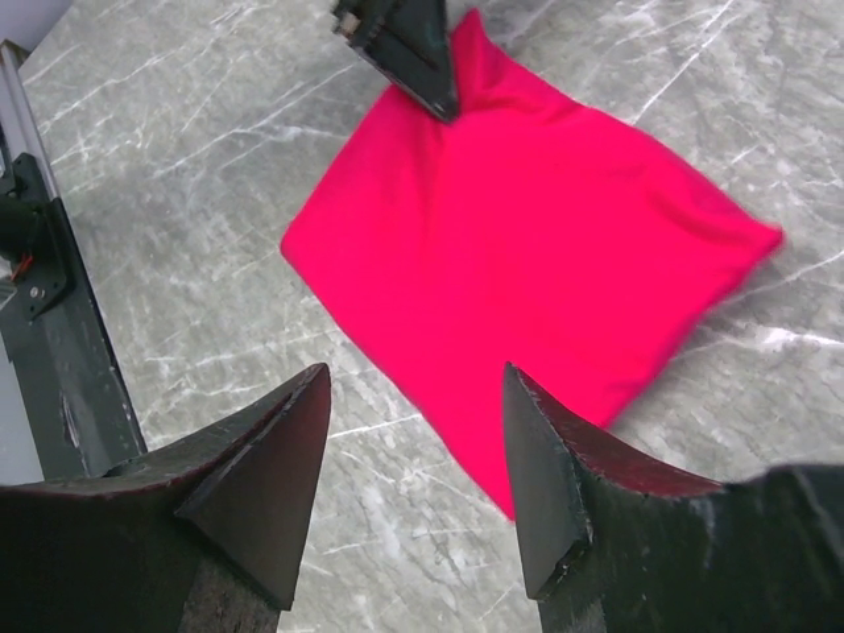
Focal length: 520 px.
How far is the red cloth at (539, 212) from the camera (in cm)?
33.6
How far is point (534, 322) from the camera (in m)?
0.321
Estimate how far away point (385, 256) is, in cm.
37.4
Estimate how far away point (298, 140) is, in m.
0.434
